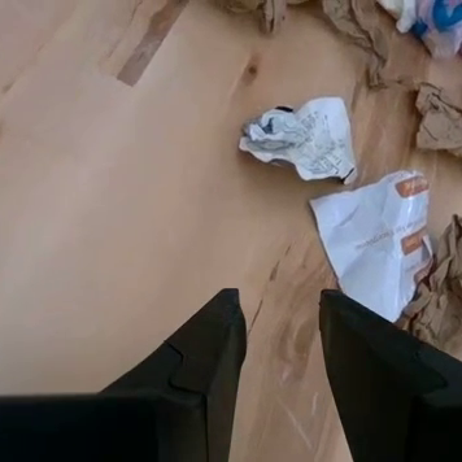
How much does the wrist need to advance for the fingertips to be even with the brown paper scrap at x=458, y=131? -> Looks like 0.201 m.
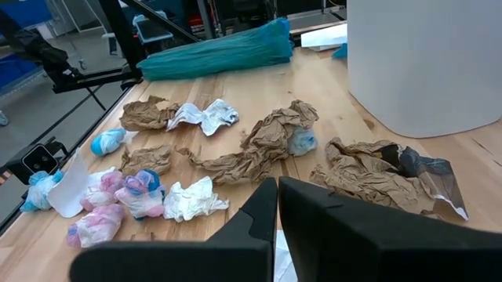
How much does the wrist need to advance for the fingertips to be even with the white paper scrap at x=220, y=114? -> Looks like 0.334 m.
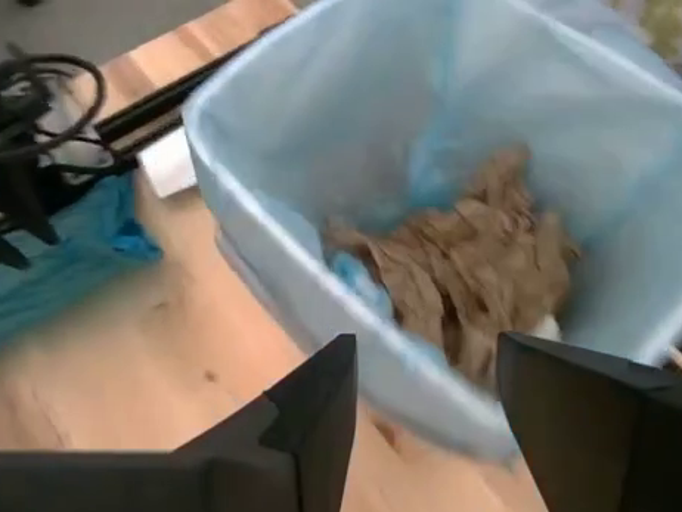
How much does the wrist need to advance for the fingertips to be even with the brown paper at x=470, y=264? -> Looks like 0.190 m.
